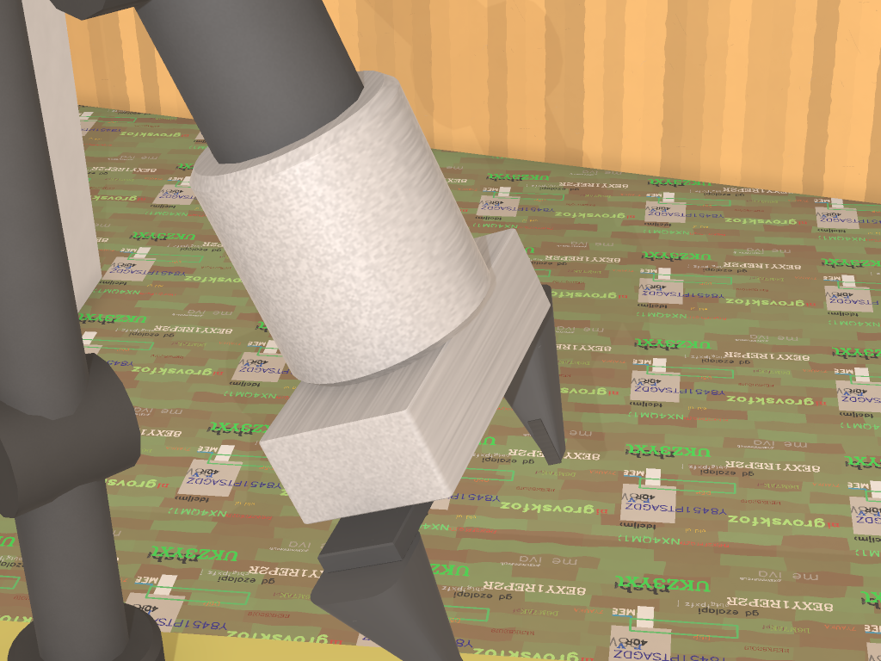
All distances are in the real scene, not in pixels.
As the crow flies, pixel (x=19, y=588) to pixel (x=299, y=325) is 1.77 m.
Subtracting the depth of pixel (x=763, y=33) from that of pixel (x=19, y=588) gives -0.82 m.
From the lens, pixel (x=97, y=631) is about 0.81 m away.
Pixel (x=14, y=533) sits 2.22 m from the camera.
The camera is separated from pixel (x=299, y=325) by 0.45 m.
